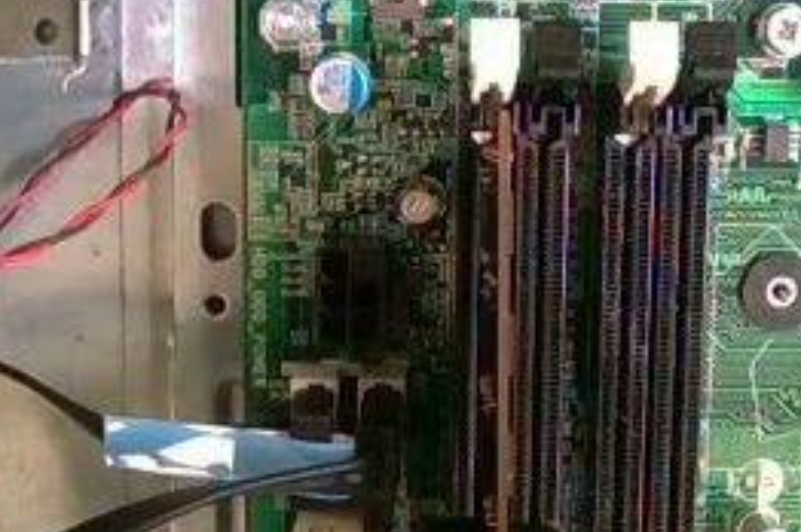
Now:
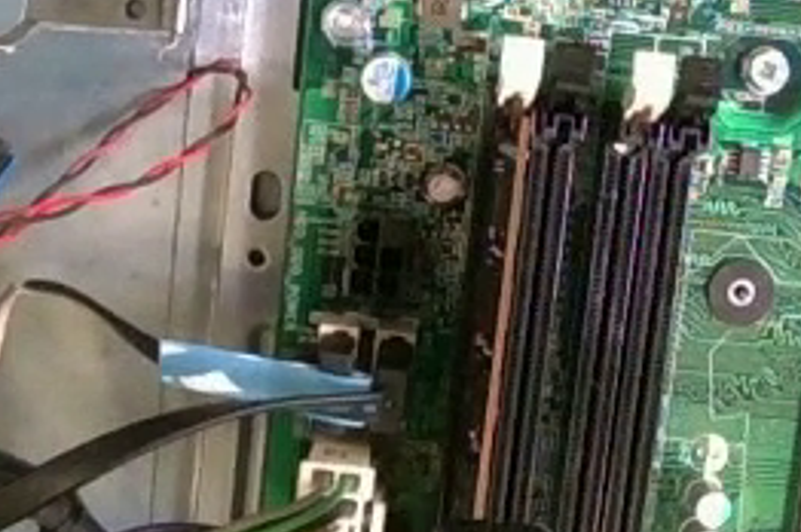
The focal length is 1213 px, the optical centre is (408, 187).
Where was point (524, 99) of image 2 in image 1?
[502, 91]
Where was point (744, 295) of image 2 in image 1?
[784, 294]
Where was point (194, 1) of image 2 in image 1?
[106, 16]
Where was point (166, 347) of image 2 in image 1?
[111, 424]
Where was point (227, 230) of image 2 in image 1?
[178, 277]
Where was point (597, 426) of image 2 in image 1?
[628, 463]
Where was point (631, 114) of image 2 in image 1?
[632, 98]
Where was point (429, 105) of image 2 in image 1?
[395, 110]
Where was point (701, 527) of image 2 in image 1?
out of view
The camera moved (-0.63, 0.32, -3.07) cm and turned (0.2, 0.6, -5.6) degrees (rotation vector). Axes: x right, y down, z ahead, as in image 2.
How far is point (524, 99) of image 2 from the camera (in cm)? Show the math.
In image 1: (502, 91)
Lens distortion: small
With the camera's turn undone = (502, 91) rotated by (-0.2, -0.6, 5.6) degrees = (498, 104)
Shift in x = 498 - 524 = -26 px
Pixels from centre = 498 - 408 = 90 px
Depth = (focal length × move right - pixels from centre × move ahead) / shift = (1213 × (-0.63) - 90 × (-3.07)) / (-26) = (-764.19 - (-276.3)) / (-26) = -487.89 / (-26) = 18.8 cm
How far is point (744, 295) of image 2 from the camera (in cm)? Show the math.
In image 1: (784, 294)
Lens distortion: small
With the camera's turn undone = (784, 294) rotated by (-0.2, -0.6, 5.6) degrees = (758, 333)
Shift in y = 333 - 295 = 38 px
Pixels from centre = 333 - 187 = 146 px
Depth = (focal length × move down - pixels from centre × move ahead) / shift = (1213 × 0.32 - 146 × (-3.07)) / 38 = (388.16 - (-448.22)) / 38 = 836.38 / 38 = 22.0 cm
